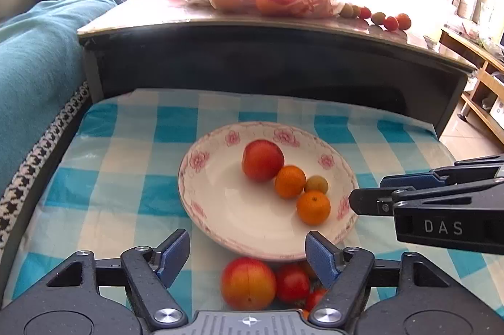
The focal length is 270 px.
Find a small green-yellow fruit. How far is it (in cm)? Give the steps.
Pixel: (316, 184)
Edge pixels: (305, 182), (328, 185)
Size in pixels = √((328 − 305)² + (185 − 182)²) = 23 px
True size ≈ 2.5 cm
Depth = focal length × true size / size in pixels = 270 × 2.5 / 23 = 29.3 cm
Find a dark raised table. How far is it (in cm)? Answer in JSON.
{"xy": [279, 56], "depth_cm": 33.4}
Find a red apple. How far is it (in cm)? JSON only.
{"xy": [263, 160], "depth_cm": 27.6}
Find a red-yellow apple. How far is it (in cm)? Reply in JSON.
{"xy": [248, 283], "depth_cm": 18.6}
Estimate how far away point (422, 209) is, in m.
0.102
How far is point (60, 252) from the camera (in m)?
0.206
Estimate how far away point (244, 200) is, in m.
0.280
